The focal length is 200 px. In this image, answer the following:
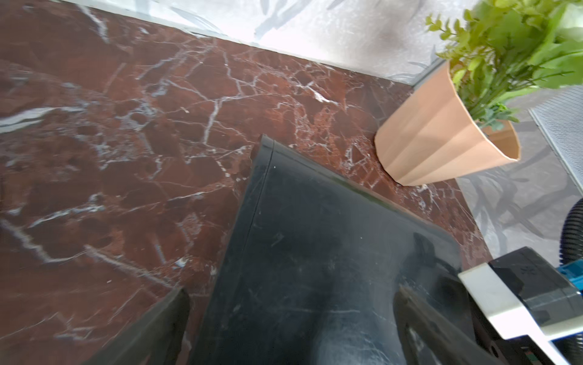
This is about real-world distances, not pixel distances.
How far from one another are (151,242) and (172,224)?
0.088ft

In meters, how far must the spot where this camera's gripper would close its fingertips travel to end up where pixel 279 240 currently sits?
0.075

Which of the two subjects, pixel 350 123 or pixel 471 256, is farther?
pixel 471 256

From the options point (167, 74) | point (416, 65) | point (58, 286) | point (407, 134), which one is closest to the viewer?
point (58, 286)

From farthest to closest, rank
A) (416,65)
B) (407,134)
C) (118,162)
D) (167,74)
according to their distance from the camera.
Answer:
(416,65), (407,134), (167,74), (118,162)

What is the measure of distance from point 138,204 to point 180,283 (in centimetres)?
9.9

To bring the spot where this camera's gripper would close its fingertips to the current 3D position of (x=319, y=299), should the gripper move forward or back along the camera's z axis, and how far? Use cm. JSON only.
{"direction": "forward", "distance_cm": 6.5}

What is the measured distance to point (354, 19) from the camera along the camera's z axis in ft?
1.554

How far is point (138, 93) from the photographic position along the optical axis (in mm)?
283

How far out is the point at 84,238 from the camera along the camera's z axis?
209 millimetres

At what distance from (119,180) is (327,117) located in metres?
0.374

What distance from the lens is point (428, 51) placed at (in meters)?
0.632

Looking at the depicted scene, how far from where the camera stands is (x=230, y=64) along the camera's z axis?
376mm

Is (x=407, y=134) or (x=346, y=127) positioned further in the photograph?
(x=346, y=127)

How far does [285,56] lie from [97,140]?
0.371 m

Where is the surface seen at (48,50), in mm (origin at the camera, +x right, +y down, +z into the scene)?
(-299, -152, 252)

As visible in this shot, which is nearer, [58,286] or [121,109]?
[58,286]

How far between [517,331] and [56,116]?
1.556ft

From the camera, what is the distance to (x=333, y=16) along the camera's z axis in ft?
1.489

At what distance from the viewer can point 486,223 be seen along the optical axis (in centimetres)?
61.8

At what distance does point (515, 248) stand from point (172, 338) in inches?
33.28

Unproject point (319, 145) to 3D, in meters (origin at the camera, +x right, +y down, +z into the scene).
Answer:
(0.058, -0.066, 0.406)

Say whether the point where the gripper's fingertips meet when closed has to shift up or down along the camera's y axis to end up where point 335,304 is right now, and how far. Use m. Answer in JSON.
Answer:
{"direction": "down", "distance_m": 0.041}

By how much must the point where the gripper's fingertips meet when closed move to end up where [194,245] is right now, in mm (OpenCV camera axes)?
(-118, 22, 156)

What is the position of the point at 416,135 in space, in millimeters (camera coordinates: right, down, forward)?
(235, -81, 380)

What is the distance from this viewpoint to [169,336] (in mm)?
83

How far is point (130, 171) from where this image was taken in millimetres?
248
